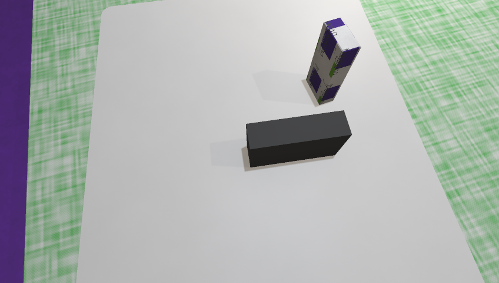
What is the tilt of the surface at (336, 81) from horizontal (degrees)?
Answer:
90°
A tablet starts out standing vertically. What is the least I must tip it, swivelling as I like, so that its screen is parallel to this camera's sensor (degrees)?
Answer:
67°
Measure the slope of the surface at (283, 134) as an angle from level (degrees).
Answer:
0°
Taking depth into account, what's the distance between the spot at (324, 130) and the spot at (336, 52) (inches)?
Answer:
3 inches
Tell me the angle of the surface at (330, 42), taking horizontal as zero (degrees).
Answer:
90°
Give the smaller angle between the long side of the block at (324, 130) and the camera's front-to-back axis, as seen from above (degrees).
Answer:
83°
